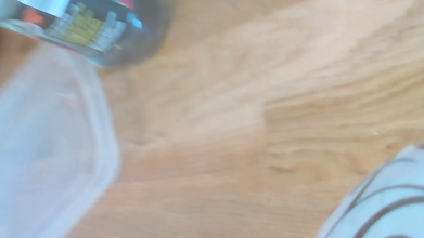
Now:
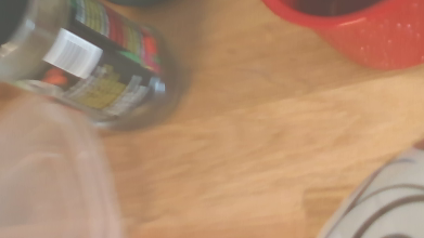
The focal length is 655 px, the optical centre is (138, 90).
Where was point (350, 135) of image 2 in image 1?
[301, 48]
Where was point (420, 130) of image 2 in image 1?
[356, 37]
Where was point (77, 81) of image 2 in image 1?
[54, 19]
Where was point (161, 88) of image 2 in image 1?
[137, 22]
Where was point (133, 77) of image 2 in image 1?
[109, 13]
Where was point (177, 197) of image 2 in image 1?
[162, 120]
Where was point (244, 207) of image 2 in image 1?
[216, 123]
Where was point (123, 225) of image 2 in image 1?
[121, 150]
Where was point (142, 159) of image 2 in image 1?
[134, 90]
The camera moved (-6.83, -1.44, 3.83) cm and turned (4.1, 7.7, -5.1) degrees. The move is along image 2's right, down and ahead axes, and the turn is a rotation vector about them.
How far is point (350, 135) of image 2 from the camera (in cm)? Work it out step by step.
Match in image 1: (301, 48)
Lens distortion: small
Corrected for the turn = (301, 48) rotated by (-4.1, -7.7, 5.1) degrees = (211, 106)
Shift in x = 211 - 350 = -139 px
Pixels from centre = 211 - 138 = 73 px
Depth = (focal length · move right - pixels from centre · move ahead) / shift = (655 · (-6.83) - 73 · 3.83) / (-139) = (-4473.65 - 279.59) / (-139) = -4753.24 / (-139) = 34.2 cm
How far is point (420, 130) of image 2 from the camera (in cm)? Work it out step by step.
Match in image 1: (356, 37)
Lens distortion: small
Corrected for the turn = (356, 37) rotated by (-4.1, -7.7, 5.1) degrees = (263, 100)
Shift in x = 263 - 420 = -157 px
Pixels from centre = 263 - 138 = 125 px
Depth = (focal length · move right - pixels from centre · move ahead) / shift = (655 · (-6.83) - 125 · 3.83) / (-157) = (-4473.65 - 478.75) / (-157) = -4952.4 / (-157) = 31.5 cm
